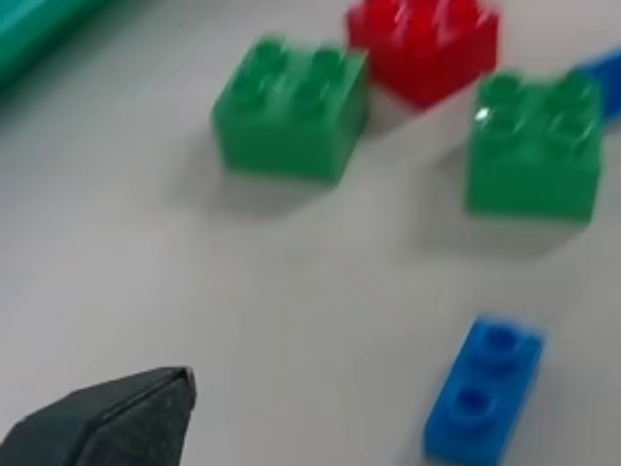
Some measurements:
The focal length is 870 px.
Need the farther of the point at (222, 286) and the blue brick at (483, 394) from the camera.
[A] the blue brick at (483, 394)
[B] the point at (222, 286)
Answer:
[B] the point at (222, 286)
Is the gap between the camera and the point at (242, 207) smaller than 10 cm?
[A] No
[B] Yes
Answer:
[A] No
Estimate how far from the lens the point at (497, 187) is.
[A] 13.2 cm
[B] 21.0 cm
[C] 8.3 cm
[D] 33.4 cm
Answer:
[B] 21.0 cm
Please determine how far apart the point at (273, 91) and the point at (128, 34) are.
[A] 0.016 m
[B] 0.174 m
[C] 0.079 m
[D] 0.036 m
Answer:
[C] 0.079 m
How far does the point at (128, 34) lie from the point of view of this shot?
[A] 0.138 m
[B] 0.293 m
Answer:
[B] 0.293 m
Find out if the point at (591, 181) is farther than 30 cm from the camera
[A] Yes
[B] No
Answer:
[B] No
